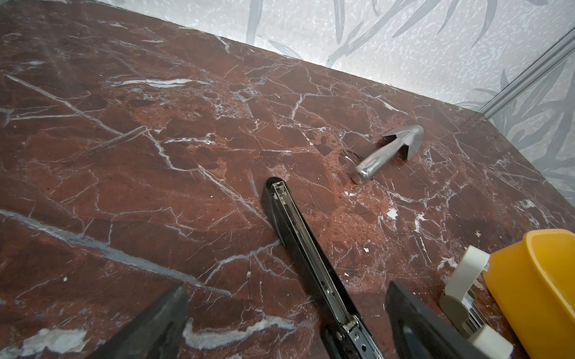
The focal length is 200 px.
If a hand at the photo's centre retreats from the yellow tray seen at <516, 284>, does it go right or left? left
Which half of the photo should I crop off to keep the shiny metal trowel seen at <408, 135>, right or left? left
